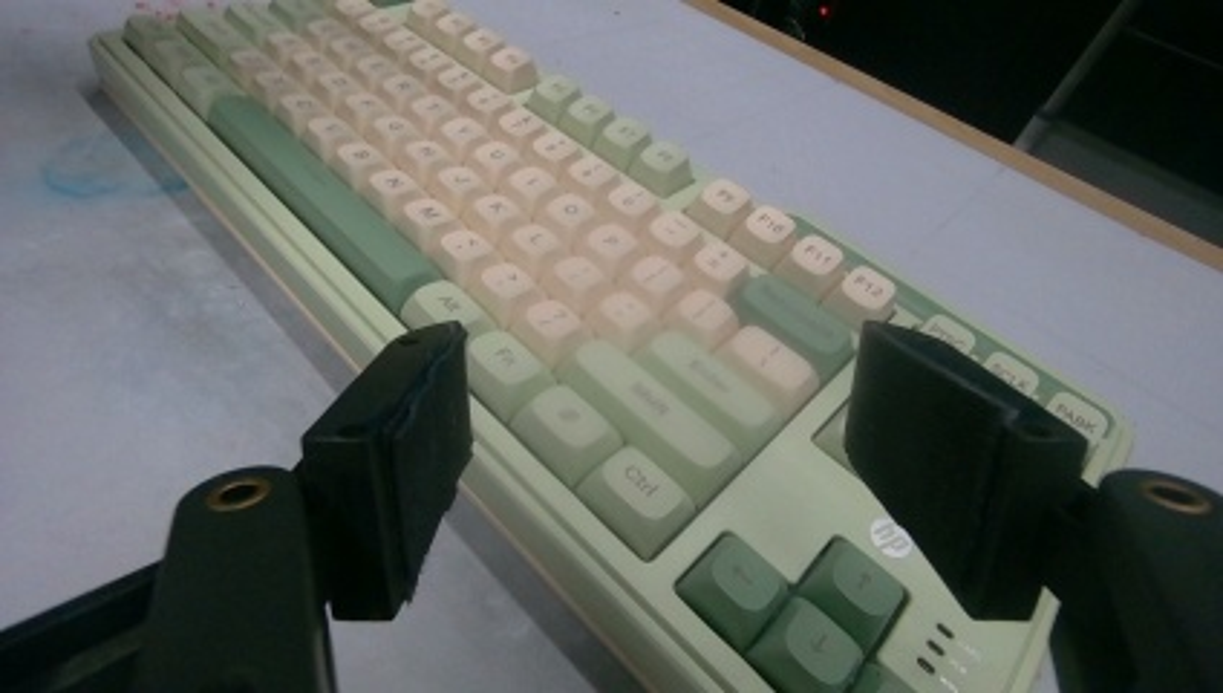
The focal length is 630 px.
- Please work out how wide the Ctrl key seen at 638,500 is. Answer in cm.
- About 2.1 centimeters, judging by the image.
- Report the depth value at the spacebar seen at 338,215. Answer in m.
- Maybe 0.185 meters.
